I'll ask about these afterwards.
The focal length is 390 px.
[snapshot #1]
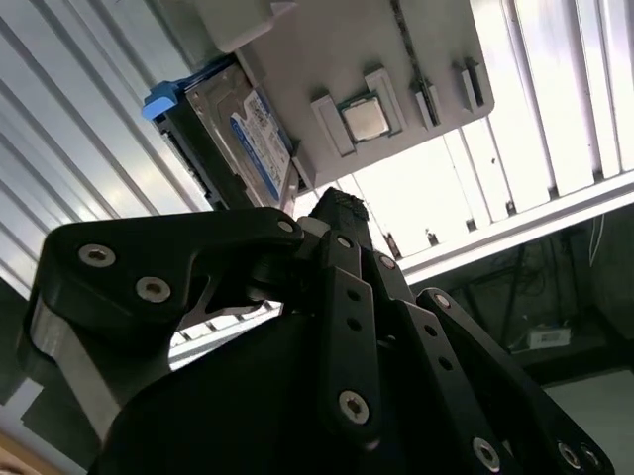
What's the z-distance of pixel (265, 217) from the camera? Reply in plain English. Pixel (265, 217) sits about 0.115 m away.
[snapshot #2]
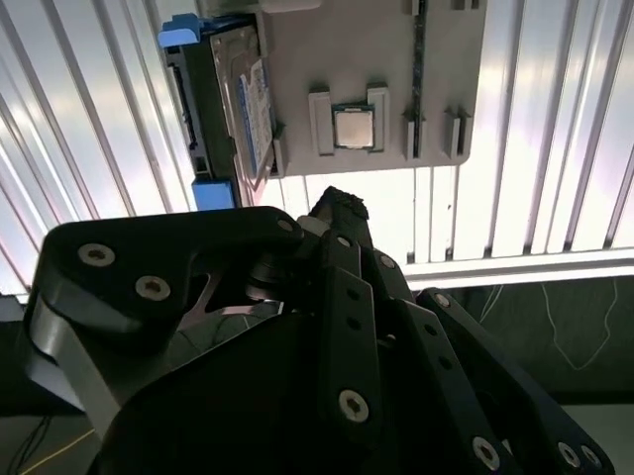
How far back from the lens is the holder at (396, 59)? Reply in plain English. I'd estimate 0.309 m.
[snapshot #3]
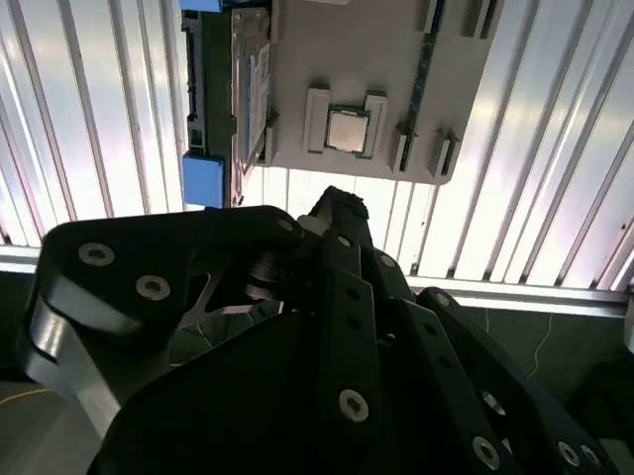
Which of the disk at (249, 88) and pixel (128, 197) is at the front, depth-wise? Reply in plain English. The disk at (249, 88) is closest.
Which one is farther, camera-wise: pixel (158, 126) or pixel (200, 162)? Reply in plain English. The farther one is pixel (158, 126).
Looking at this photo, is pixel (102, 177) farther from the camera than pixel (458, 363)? Yes
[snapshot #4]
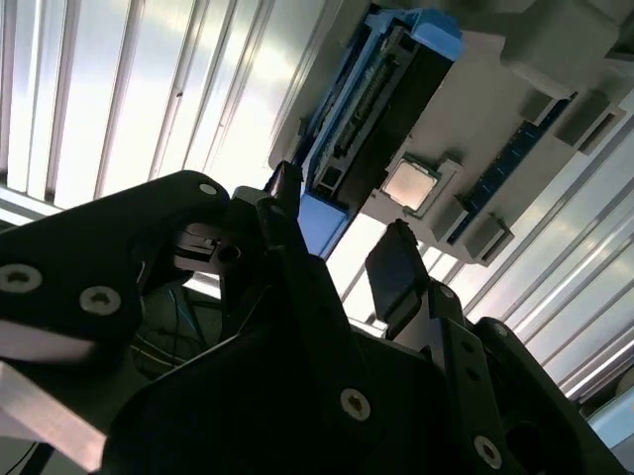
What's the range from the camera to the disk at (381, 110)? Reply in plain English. 0.144 m from the camera.
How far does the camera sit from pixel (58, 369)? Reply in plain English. About 0.062 m.
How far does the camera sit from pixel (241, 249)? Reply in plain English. I'd say 0.106 m.
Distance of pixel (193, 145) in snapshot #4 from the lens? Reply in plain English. I'd say 0.314 m.
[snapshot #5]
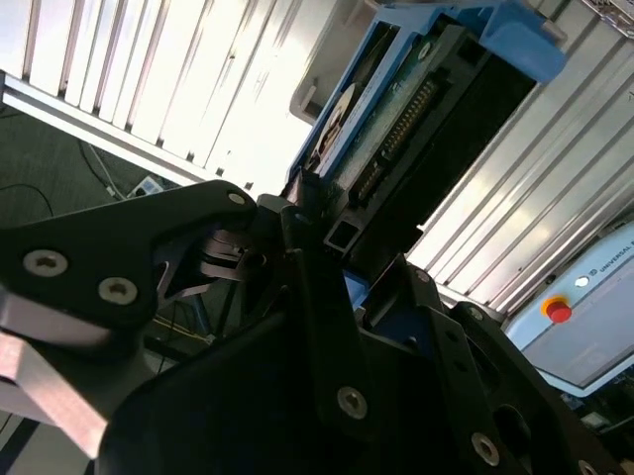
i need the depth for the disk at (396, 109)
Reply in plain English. The disk at (396, 109) sits about 0.110 m away.
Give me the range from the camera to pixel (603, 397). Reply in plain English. Somewhere near 1.842 m.
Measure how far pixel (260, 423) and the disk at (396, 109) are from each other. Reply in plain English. Close to 0.087 m.
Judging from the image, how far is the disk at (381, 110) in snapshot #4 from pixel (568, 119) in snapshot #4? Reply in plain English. Around 0.218 m, point to point.
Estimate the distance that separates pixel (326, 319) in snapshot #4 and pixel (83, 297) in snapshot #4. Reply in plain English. That's roughly 0.045 m.
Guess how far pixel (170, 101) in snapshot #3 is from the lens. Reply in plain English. Roughly 0.339 m from the viewpoint.
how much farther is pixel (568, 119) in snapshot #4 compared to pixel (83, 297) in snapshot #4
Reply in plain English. Estimated 0.221 m.
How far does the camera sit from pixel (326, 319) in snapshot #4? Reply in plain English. That's 0.082 m.
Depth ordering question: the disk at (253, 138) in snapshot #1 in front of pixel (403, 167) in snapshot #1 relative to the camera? Yes
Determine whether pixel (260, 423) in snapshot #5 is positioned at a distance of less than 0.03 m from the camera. No
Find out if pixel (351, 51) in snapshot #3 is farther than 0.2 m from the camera Yes
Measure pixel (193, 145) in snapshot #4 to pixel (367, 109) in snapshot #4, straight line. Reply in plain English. Best guess: 0.208 m.
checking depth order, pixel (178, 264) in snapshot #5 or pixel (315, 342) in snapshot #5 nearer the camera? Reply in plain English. Going with pixel (315, 342) in snapshot #5.
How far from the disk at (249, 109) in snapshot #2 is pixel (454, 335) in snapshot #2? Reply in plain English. Around 0.182 m.
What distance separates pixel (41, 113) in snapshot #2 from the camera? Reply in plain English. Somewhere near 0.346 m.
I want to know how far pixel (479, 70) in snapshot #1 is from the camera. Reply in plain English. I'd say 0.291 m.
